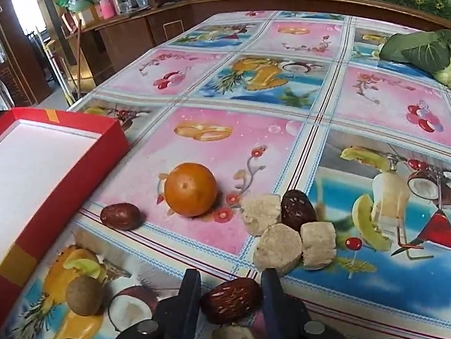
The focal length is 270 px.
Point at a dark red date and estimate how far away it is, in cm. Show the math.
Pixel: (230, 301)
Endpoints: (223, 282), (241, 320)
Size in the image = √((241 − 223)² + (320 − 282)²) = 42 px
Real size ≈ 1.9 cm
Distance from the camera = focal length × real size ÷ size in the image = 270 × 1.9 ÷ 42 = 12.2 cm
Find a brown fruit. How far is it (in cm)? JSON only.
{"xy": [84, 295], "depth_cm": 12.2}
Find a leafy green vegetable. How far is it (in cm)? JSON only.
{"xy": [428, 50], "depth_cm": 22.8}
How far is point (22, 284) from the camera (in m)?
0.145
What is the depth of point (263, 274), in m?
0.116
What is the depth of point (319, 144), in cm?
18.8
